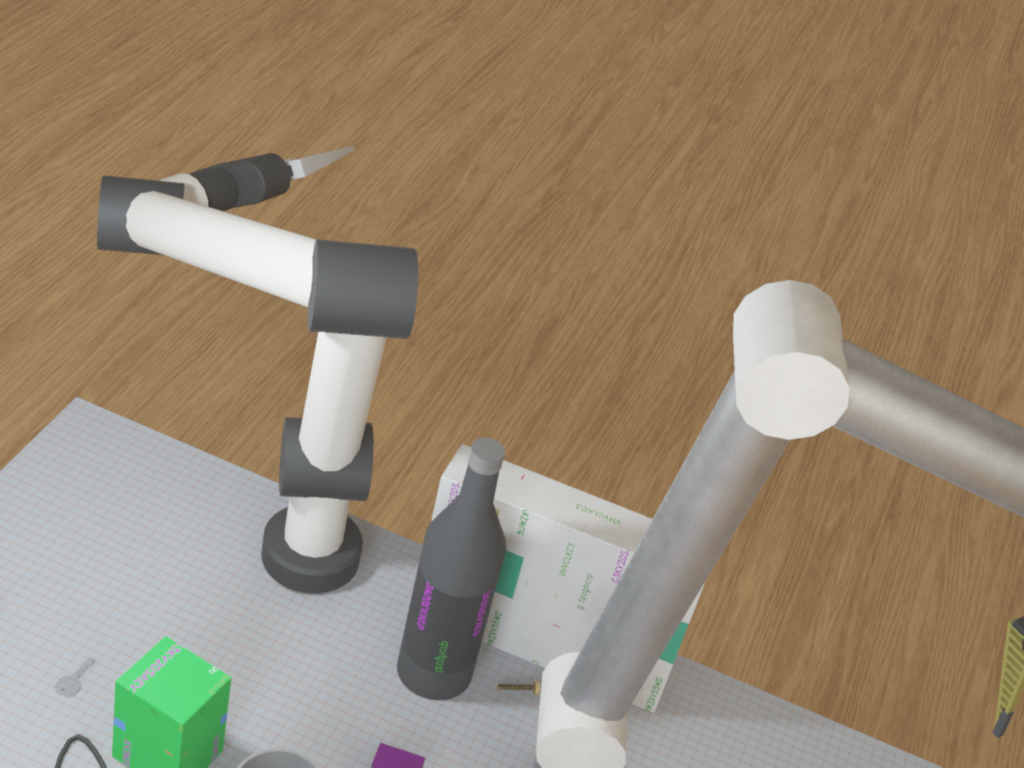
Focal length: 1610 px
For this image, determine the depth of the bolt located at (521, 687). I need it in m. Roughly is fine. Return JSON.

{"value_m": 1.6}

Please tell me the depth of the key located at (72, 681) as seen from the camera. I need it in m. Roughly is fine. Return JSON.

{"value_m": 1.5}

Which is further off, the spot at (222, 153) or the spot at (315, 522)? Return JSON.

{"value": "spot at (222, 153)"}

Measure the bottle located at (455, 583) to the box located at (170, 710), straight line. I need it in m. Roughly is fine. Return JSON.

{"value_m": 0.3}

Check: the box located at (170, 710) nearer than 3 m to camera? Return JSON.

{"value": true}

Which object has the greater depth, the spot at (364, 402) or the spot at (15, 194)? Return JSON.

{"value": "spot at (15, 194)"}

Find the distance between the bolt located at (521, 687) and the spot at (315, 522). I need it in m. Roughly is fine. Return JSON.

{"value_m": 0.3}

